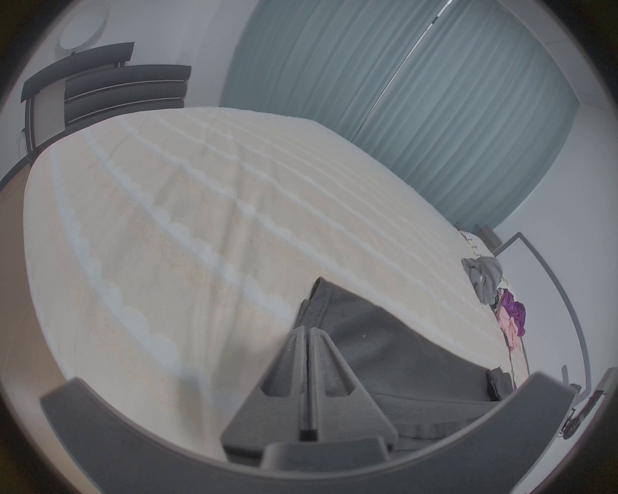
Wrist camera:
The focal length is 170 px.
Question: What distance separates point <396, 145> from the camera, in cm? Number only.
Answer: 119.3

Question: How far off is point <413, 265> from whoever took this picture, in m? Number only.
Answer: 0.283

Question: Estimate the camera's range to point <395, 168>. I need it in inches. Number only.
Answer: 51.3

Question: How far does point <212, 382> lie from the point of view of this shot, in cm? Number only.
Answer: 7.7

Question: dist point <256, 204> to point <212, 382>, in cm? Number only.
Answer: 17.8

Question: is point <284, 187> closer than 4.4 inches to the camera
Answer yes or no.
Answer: No.

